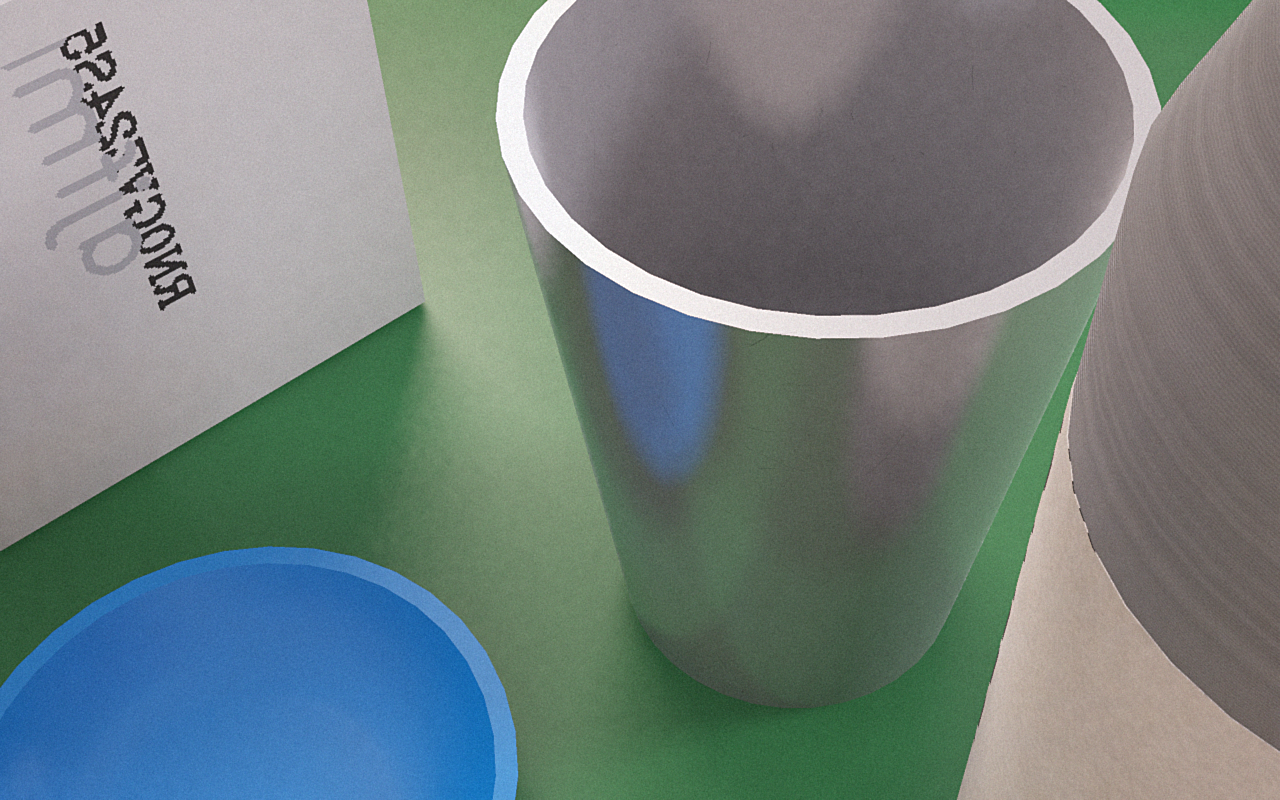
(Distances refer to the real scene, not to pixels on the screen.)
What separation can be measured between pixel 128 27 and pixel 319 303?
0.07 metres

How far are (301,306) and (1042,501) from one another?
16.6 centimetres

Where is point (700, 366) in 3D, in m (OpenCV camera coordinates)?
(0.006, -0.004, 0.167)

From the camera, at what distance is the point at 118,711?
0.23 meters

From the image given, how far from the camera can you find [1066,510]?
12.3 centimetres

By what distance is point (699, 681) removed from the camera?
0.24m

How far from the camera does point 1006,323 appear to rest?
0.16 metres

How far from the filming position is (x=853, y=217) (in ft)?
0.77

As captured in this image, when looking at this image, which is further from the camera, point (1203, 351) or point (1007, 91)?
point (1007, 91)

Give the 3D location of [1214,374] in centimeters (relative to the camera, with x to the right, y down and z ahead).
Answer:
(3.4, -0.2, 9.5)

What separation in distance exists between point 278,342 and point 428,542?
0.04 meters

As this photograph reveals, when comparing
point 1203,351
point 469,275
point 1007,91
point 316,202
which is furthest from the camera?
point 469,275

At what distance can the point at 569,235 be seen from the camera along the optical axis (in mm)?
168

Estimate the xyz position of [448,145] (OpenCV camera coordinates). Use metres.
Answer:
(-0.039, -0.051, 0.321)

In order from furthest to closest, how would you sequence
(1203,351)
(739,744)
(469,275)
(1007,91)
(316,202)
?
(469,275)
(316,202)
(739,744)
(1007,91)
(1203,351)

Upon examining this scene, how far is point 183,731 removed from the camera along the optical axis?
0.23 m

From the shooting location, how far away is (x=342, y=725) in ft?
0.77

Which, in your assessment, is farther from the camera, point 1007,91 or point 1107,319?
point 1007,91

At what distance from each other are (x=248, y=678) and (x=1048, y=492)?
0.15m

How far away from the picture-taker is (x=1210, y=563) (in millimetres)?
102

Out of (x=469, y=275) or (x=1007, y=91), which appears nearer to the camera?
(x=1007, y=91)

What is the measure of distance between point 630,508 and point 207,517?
0.09 meters
